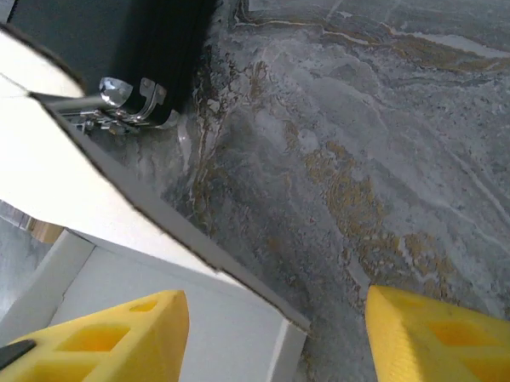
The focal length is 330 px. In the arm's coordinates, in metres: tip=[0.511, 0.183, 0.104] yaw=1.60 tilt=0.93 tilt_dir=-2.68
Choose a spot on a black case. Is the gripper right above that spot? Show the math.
Black case: at (129, 28)
Going straight down, the gripper lands at: (362, 304)
Gap right in the image ≈ -0.123 m
Gap up in the image ≈ 0.182 m
Image right, in the arm's axes = (cos(yaw), sin(yaw)) = (cos(1.60), sin(1.60)) = (-0.029, 1.000)
Image up, in the arm's axes = (-sin(yaw), cos(yaw)) = (-1.000, -0.029)
Move = gap right × image right + gap up × image up = -0.123 × (-0.029, 1.000) + 0.182 × (-1.000, -0.029) = (-0.178, -0.128) m
Target = tip + move = (0.511, 0.183) + (-0.178, -0.128) = (0.333, 0.055) m
Distance to move = √((-0.178)² + (-0.128)²) = 0.219 m
Lined up (within 0.02 m)? 0.219 ≥ 0.02, so no
